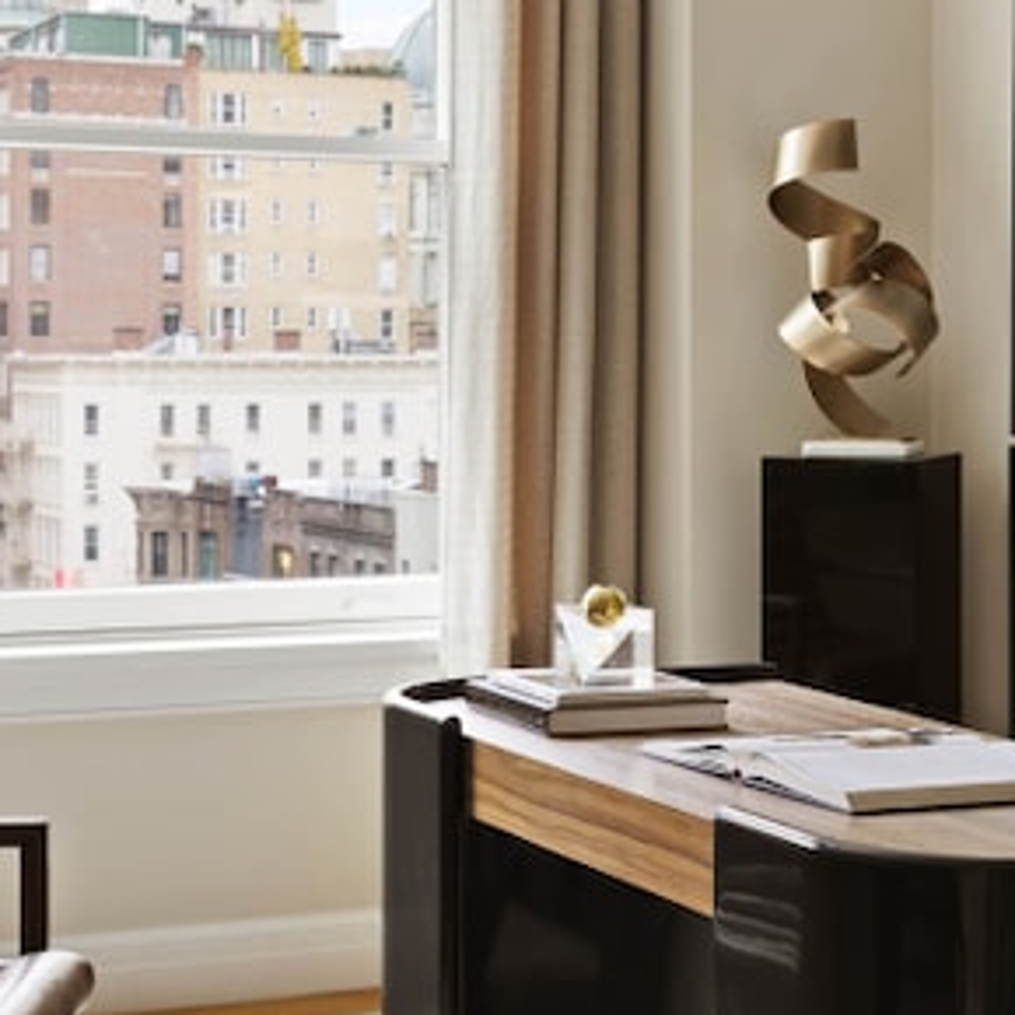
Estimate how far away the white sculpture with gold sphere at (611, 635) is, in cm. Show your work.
Edge pixels: (604, 584), (604, 686)
Physical span: about 12.6 cm
Apparent span = 686 - 584 = 102 px
Focal length: about 2650 px
Distance = focal length * physical span / apparent span = 2650 * 12.6 / 102 = 327.4 cm
